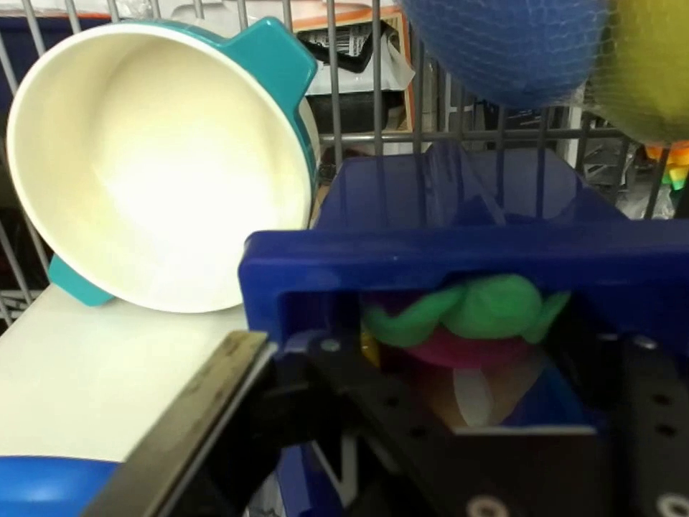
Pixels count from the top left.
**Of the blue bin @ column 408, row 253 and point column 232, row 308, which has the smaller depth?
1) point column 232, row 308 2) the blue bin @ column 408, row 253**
2

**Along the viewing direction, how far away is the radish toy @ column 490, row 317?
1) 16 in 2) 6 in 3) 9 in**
2

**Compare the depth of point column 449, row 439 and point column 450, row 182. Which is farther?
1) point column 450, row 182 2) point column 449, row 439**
1

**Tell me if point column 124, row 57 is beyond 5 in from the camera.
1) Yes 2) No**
1

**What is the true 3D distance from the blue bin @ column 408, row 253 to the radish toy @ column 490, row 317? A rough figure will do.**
1 in

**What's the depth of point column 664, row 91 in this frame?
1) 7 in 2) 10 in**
1

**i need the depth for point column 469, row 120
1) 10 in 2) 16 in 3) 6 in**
1

